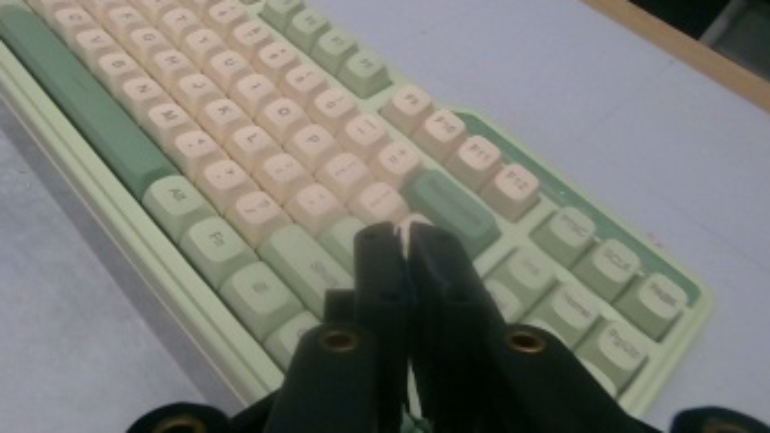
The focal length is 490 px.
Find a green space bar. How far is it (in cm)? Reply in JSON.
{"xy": [115, 136], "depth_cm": 18.1}
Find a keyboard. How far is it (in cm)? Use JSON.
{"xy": [237, 134], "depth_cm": 18.9}
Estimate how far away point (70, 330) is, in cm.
16.5
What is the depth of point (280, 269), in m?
0.162
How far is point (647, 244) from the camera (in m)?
0.193
